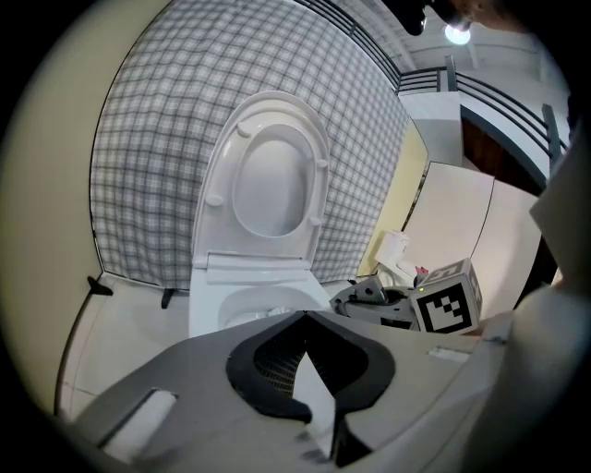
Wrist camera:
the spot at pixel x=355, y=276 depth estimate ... 135 centimeters
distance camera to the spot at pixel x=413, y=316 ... 13 centimeters
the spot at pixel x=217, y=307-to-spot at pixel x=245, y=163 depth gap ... 10 centimeters
